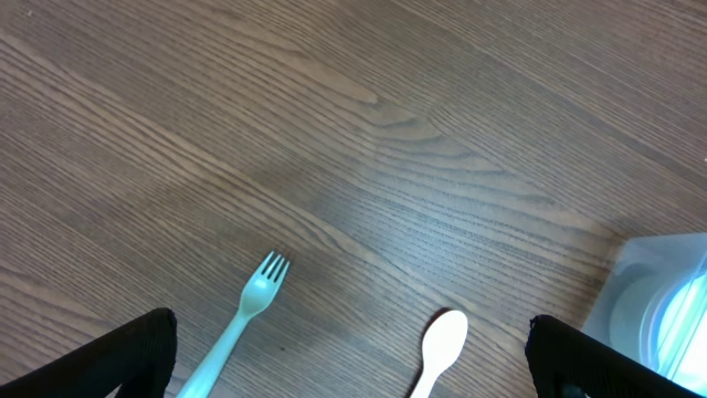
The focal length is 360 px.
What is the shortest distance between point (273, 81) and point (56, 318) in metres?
0.27

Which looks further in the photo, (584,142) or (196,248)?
(584,142)

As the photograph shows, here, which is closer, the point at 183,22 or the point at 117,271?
the point at 117,271

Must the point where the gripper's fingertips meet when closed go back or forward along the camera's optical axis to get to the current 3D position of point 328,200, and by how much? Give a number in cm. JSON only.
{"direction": "forward", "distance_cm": 21.9}

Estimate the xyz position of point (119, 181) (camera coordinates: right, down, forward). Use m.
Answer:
(-0.202, -0.016, 0.306)

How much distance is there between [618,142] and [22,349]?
0.55m

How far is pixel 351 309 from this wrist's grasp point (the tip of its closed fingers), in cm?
22.0

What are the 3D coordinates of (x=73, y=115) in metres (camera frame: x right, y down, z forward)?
(-0.245, -0.074, 0.309)

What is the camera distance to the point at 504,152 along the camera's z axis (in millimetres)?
328

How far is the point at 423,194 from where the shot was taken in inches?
12.59

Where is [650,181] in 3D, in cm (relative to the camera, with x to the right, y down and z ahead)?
(27.8, -1.7, 33.4)

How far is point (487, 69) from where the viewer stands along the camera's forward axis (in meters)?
0.34

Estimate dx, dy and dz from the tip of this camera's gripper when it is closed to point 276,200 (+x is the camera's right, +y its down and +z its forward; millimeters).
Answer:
(-66, -33, 217)

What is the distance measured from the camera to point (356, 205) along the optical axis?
0.32 metres

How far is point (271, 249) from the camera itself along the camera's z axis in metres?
0.31

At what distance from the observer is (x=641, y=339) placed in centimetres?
26.8

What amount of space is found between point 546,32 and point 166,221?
0.39 metres

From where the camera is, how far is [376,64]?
0.33 meters

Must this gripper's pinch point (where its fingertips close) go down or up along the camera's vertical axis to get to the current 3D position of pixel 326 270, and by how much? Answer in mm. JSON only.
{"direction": "down", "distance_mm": 26}

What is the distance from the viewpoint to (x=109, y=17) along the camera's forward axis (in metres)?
0.32

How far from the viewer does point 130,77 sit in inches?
12.41

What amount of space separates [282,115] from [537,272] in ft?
0.88

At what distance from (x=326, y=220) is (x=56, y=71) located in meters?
0.27

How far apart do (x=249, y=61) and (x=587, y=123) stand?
0.32 m
